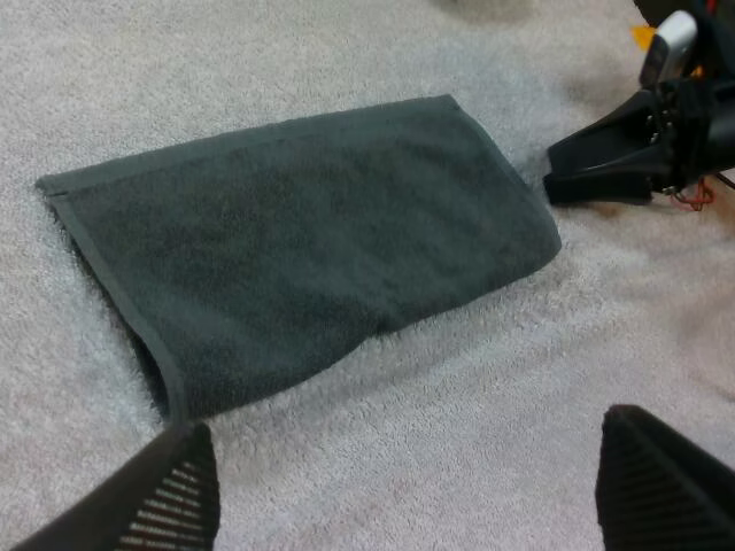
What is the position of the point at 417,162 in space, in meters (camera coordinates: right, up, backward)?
(0.024, 0.085, -0.475)

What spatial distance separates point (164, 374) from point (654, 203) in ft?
1.371

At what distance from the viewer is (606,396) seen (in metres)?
0.463

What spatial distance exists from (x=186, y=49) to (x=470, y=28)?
0.788ft

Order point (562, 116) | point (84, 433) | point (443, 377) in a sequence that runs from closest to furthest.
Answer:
point (84, 433) < point (443, 377) < point (562, 116)

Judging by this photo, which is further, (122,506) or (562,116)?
(562,116)

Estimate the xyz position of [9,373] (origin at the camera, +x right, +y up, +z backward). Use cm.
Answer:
(-16.7, -3.9, -31.7)

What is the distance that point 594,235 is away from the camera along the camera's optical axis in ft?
1.719

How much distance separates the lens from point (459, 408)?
16.18 inches

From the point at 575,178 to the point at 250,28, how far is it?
0.242 metres

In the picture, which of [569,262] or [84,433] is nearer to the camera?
[84,433]

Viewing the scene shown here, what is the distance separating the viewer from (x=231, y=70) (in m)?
0.444

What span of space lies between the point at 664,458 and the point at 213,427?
289mm

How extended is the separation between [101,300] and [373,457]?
161 millimetres

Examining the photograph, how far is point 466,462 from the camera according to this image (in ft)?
1.305

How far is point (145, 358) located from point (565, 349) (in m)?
0.267

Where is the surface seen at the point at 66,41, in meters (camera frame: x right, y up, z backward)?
(-0.180, 0.140, -0.402)

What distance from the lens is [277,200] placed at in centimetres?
41.5

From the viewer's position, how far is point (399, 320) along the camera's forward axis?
0.413 m

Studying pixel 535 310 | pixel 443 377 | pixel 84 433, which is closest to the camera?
pixel 84 433

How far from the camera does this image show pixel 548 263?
19.27 inches

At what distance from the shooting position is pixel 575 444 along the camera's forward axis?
0.436 meters
